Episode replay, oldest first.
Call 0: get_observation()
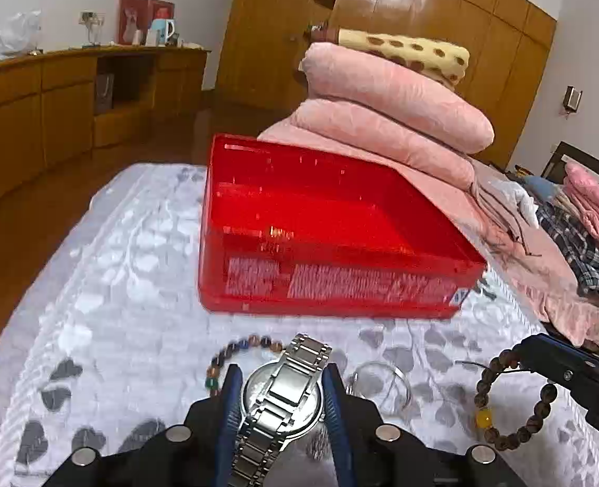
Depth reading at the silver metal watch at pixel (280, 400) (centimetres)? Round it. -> 10 cm, roughly.
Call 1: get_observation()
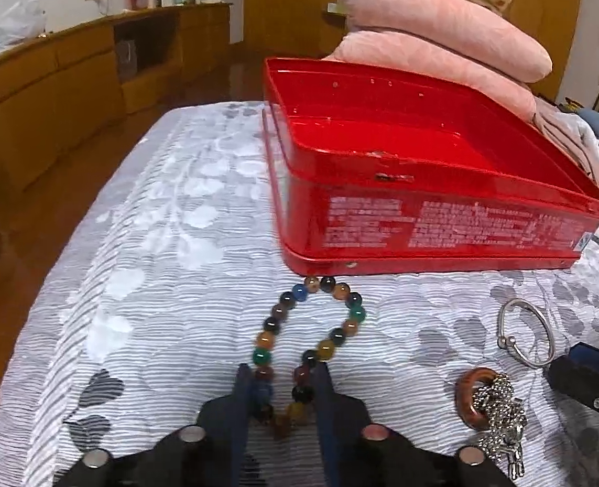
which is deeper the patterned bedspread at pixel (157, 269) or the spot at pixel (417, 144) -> The spot at pixel (417, 144) sits farther back.
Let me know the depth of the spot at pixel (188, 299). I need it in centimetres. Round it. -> The camera is 14 cm from the spot at pixel (188, 299).
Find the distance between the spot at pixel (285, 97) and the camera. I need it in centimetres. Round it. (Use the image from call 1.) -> Approximately 31 cm.
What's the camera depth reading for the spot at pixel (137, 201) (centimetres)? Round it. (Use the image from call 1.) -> Approximately 20 cm.
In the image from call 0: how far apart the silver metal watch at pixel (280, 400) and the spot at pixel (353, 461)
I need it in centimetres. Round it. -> 4 cm
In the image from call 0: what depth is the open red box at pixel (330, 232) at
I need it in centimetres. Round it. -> Its depth is about 37 cm.
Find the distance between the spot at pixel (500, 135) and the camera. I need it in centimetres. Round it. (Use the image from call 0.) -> I'd say 287 cm.
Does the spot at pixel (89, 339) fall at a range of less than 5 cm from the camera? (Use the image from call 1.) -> No.
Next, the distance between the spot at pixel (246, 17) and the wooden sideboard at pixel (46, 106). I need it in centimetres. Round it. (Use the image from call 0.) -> 298 cm or so.
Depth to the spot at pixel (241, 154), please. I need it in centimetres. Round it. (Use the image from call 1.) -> 25 cm from the camera.
